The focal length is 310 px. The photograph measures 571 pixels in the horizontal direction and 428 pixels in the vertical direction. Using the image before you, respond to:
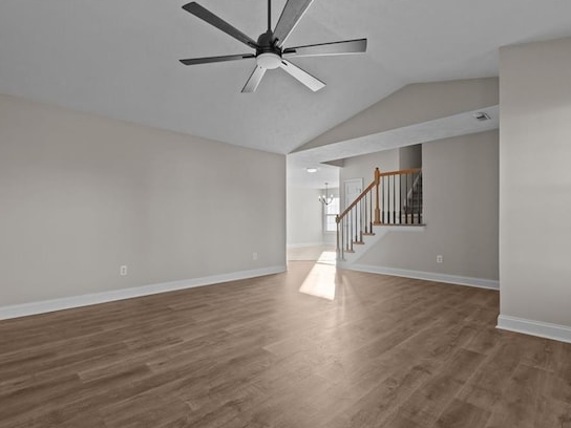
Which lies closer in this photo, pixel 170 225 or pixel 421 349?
pixel 421 349

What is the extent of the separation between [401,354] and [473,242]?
3699 mm

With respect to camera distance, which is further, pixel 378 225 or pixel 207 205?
pixel 378 225

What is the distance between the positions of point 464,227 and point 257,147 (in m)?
4.03

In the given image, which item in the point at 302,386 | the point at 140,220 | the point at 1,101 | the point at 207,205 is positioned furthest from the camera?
the point at 207,205

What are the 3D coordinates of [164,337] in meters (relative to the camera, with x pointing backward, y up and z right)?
(-2.95, -1.19, -1.17)

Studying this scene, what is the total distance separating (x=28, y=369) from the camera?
2287 mm

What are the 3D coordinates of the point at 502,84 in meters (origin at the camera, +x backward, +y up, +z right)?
(-3.28, 1.34, 2.24)

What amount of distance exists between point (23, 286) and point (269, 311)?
2910 mm

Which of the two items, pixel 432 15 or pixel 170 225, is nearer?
pixel 432 15

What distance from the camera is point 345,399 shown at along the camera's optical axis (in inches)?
76.5

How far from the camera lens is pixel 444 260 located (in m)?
5.74

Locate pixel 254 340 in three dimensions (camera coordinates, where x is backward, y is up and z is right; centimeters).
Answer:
(-288, -118, -29)

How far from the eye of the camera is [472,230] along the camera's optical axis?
5.45 m

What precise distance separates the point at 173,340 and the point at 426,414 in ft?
7.06

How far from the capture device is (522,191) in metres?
3.16

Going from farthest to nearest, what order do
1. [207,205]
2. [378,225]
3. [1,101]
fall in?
[378,225] > [207,205] > [1,101]

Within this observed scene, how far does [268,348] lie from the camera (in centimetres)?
269

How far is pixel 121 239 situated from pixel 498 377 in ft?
14.6

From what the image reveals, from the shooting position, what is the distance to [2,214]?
135 inches

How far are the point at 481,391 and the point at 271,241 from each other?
4681 mm

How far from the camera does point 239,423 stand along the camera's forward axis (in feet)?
5.58

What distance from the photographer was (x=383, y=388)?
207cm
